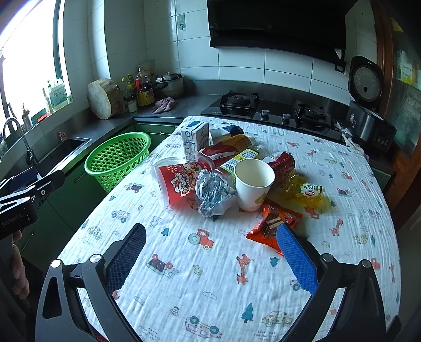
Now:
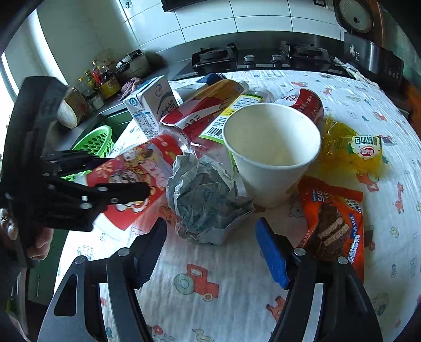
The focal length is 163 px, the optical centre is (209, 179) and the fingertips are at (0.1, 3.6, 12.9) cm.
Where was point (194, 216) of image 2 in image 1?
[209, 198]
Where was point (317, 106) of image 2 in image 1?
[289, 164]
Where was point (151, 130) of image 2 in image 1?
[191, 153]
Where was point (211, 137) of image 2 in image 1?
[226, 169]
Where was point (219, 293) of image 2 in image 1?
[213, 246]
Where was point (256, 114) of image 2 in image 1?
[251, 163]
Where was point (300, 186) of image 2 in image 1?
[264, 202]
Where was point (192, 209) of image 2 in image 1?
[208, 194]
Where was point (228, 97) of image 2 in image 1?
[240, 148]
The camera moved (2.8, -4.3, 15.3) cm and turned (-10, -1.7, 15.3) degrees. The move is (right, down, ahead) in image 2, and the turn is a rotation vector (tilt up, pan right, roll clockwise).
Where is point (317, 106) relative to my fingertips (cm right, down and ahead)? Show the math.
In image 1: (289, 164)
Lens distortion: too large to triangulate
Depth ~ 15.4 cm
Right of the camera ~ 13.3 cm
Down from the camera ~ -9.1 cm
From the fingertips = (right, down, depth) - fingertips = (13.3, -9.1, 15.4) - (0.1, 3.6, 12.9) = (13.2, -12.7, 2.5) cm
Would closing now pinch that exact spot? no
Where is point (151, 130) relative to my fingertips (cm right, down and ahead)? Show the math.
In image 1: (191, 153)
Lens distortion: too large to triangulate
Depth ~ 21.9 cm
Right of the camera ~ -8.6 cm
Down from the camera ~ -7.2 cm
From the fingertips = (right, down, depth) - fingertips = (-8.6, -7.2, 21.9) - (0.1, 3.6, 12.9) = (-8.7, -10.8, 9.0) cm
Would closing now pinch that exact spot? no
